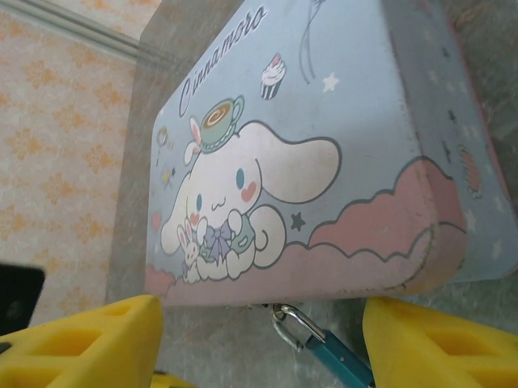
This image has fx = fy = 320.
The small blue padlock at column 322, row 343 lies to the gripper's right.
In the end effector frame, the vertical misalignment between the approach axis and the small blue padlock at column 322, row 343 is 48 millimetres down.
